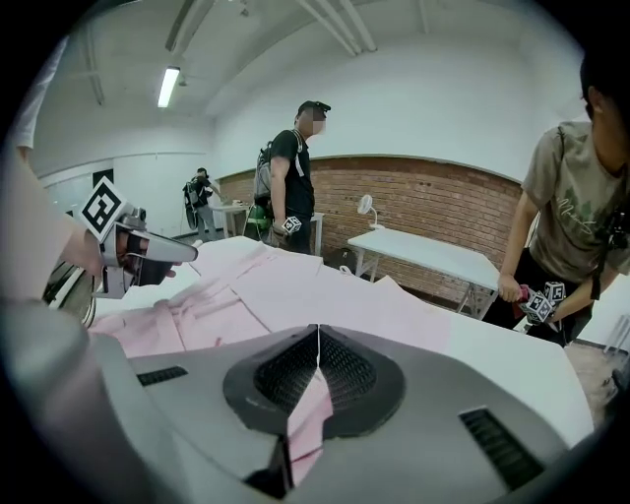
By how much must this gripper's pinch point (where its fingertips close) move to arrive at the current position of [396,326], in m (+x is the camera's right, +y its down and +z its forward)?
(0.130, 0.063, 0.105)

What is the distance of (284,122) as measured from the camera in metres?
1.63

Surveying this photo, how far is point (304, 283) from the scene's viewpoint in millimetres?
319

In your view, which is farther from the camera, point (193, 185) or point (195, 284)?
point (193, 185)

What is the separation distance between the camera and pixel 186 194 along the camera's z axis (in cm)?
227.7

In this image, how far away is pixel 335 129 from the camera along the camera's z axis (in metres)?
1.34

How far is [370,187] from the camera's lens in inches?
57.71

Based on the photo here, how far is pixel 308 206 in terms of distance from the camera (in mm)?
982

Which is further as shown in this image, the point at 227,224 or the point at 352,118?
the point at 227,224

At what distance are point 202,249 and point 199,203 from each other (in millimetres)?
2816

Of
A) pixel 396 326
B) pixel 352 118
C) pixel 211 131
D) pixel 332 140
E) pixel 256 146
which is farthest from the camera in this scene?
pixel 211 131

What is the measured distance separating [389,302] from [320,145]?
72.07 inches

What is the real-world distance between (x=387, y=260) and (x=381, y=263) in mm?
79

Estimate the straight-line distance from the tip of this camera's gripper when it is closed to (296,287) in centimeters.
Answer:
20.2

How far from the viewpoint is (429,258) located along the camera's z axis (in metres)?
0.58

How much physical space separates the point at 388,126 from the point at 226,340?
177.0cm

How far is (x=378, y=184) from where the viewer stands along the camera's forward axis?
141.1 centimetres

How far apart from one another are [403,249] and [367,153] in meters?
1.14

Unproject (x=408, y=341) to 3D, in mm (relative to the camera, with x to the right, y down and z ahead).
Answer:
(131, 128, 184)

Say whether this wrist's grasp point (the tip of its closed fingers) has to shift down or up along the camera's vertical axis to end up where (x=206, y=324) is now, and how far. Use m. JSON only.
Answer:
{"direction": "down", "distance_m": 0.055}

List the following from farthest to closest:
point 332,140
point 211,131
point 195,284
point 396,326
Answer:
point 211,131
point 332,140
point 195,284
point 396,326

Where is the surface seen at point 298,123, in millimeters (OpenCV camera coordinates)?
(-145, -909, 831)

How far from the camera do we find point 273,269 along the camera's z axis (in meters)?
0.37

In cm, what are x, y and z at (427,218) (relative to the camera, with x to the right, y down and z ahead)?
(104.3, -35.4, 123.6)

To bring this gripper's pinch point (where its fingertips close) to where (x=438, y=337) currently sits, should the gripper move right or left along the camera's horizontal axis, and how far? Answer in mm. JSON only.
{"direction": "right", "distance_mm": 199}

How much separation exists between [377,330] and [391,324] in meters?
0.03
